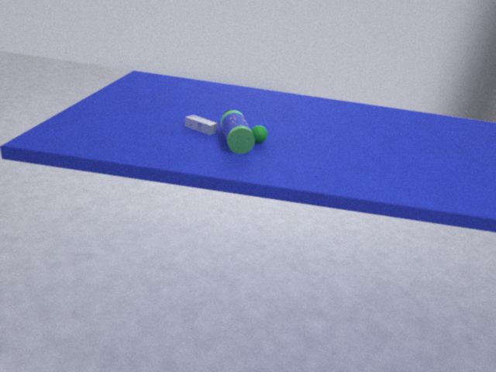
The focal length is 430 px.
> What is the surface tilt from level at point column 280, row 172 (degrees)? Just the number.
0
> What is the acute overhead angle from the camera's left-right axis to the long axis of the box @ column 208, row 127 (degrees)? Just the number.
34
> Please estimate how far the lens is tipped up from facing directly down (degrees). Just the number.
65
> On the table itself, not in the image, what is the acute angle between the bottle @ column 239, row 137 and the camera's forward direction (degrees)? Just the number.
13
